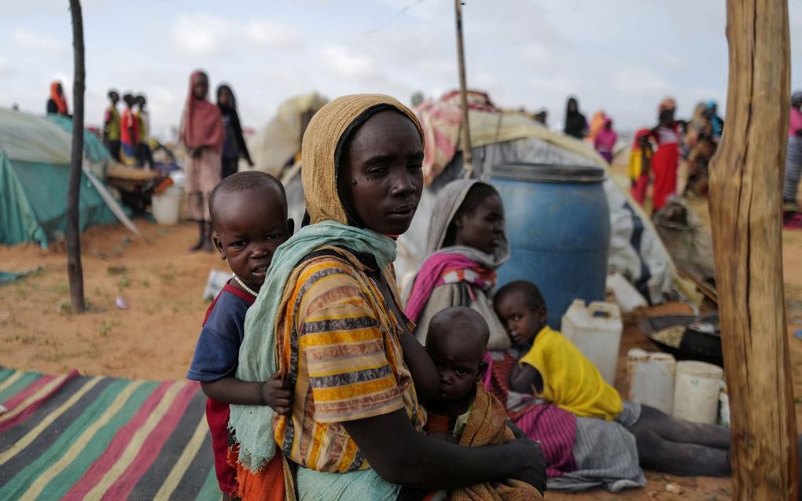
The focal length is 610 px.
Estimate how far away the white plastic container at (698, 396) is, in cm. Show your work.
Endpoints: (698, 361), (698, 423)
Real size ≈ 35.1 cm
Apparent size = 423 − 361 = 62 px
Depth = focal length × real size / apparent size = 610 × 35.1 / 62 = 345.3 cm
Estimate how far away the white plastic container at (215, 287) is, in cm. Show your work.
Endpoints: (226, 270), (204, 300)
Real size ≈ 35.9 cm
Apparent size = √((226 − 204)² + (300 − 270)²) = 37 px
Depth = focal length × real size / apparent size = 610 × 35.9 / 37 = 591.9 cm
